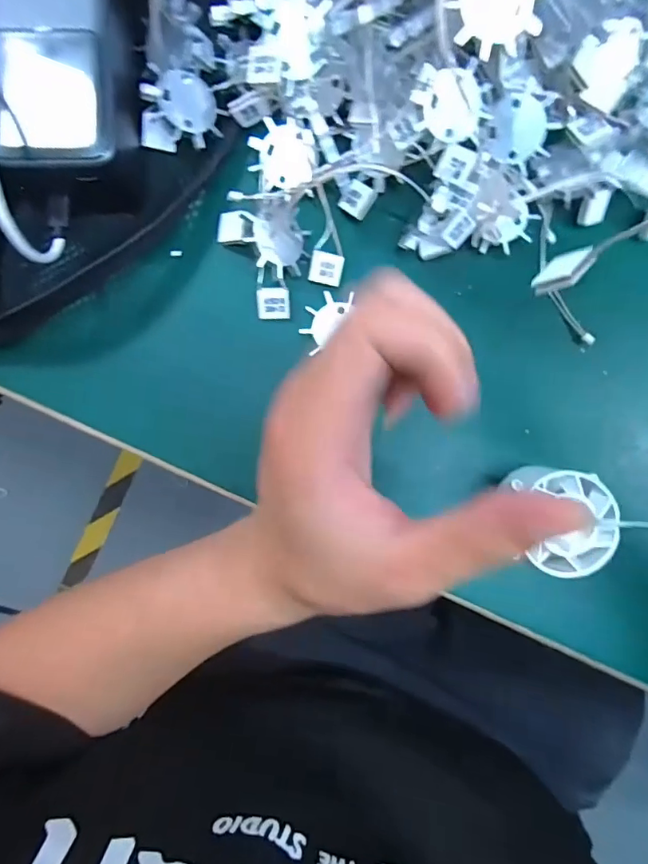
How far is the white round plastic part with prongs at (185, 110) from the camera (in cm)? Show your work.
Endpoints: (175, 68), (175, 151)
Physical size ≈ 4.2 cm
Apparent size = 151 - 68 = 83 px
Focal length ≈ 500 px
Depth = focal length * physical size / apparent size = 500 * 4.2 / 83 = 25.3 cm
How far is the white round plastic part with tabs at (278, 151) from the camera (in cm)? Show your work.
Endpoints: (287, 118), (286, 191)
Physical size ≈ 3.7 cm
Apparent size = sqrt((287 - 286)^2 + (191 - 118)^2) = 73 px
Depth = focal length * physical size / apparent size = 500 * 3.7 / 73 = 25.3 cm
